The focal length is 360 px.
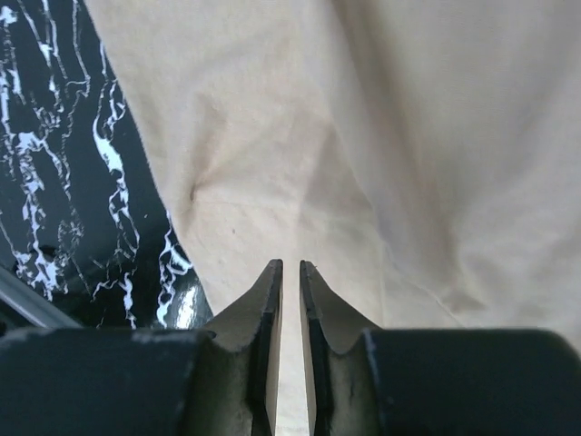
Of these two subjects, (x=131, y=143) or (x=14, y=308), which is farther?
(x=14, y=308)

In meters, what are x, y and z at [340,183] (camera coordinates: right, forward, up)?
(0.021, 0.161, 0.018)

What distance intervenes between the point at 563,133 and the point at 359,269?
9.6cm

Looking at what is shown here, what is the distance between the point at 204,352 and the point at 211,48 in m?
0.158

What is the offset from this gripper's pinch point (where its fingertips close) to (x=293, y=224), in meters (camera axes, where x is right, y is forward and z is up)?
(0.002, 0.031, 0.018)

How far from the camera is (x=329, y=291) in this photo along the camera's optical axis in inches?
4.20

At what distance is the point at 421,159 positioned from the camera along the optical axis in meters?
0.143

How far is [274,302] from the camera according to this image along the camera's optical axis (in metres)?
0.104

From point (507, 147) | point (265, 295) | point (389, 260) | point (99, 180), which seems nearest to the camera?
point (265, 295)

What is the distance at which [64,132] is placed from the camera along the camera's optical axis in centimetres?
23.0

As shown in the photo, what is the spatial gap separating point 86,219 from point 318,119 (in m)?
0.192

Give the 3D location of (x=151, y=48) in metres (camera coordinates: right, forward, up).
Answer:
(-0.072, 0.177, 0.087)

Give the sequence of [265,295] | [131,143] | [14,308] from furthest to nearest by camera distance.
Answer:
[14,308]
[131,143]
[265,295]

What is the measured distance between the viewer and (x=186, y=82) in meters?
0.174

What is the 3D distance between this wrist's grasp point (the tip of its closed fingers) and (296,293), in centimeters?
5.0

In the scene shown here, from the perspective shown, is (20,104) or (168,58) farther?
(20,104)

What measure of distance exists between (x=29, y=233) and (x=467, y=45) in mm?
339

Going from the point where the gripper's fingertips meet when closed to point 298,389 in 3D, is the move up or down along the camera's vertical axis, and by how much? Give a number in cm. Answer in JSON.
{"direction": "down", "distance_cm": 8.6}

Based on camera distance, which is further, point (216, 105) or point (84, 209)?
point (84, 209)

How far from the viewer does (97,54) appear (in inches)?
7.68

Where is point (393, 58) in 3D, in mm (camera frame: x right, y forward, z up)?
(38, 134, 62)

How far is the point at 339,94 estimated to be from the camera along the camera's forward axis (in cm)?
14.7

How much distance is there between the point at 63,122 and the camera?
228mm

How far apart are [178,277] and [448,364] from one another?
0.728ft

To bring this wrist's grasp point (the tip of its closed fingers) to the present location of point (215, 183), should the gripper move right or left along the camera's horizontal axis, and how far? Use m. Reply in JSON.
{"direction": "left", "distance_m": 0.040}

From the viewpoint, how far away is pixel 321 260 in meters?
0.181

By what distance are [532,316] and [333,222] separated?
0.093 m
